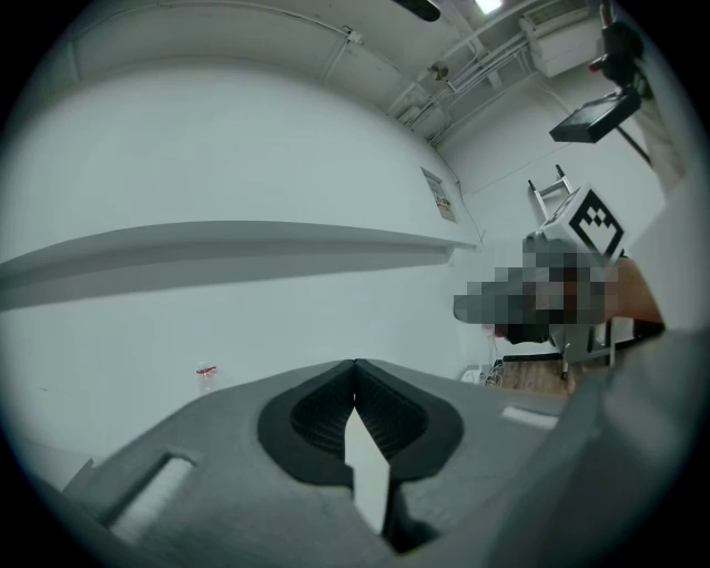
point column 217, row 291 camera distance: 19.4 inches.
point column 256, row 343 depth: 20.9 inches.
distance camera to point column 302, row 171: 24.6 inches.
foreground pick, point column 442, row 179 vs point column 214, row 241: Point column 214, row 241.
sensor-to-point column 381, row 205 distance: 33.3 inches.
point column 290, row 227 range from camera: 22.7 inches.
